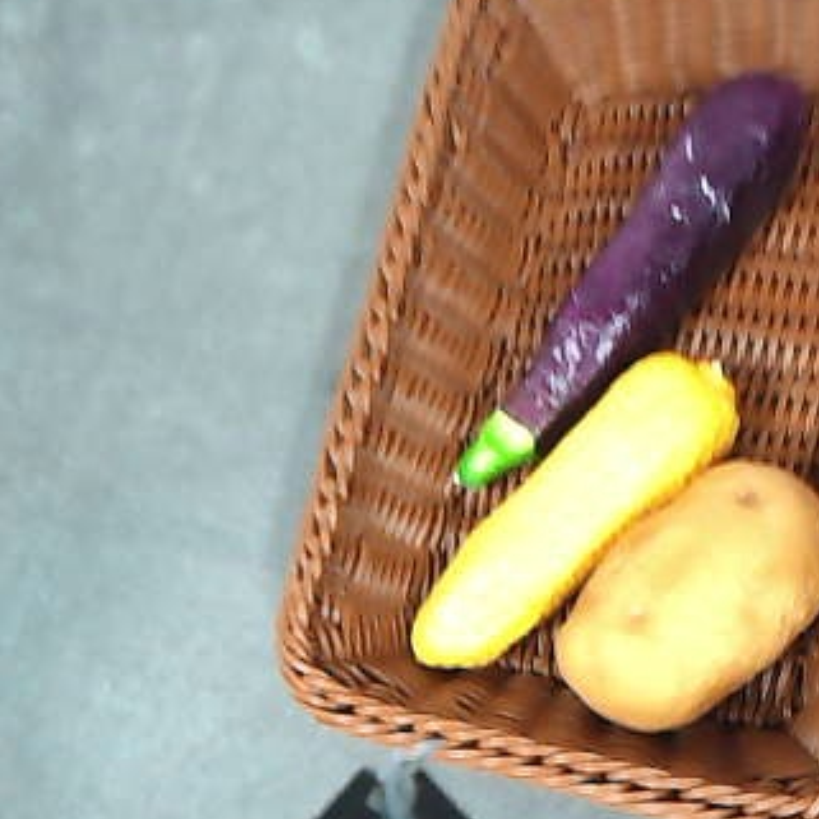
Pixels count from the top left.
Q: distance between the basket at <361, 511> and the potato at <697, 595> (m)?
0.116
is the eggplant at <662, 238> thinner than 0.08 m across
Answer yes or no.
yes
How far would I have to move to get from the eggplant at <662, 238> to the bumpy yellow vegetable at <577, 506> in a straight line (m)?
0.094
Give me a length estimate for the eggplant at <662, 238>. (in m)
0.146
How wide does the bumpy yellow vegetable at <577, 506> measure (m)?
0.035
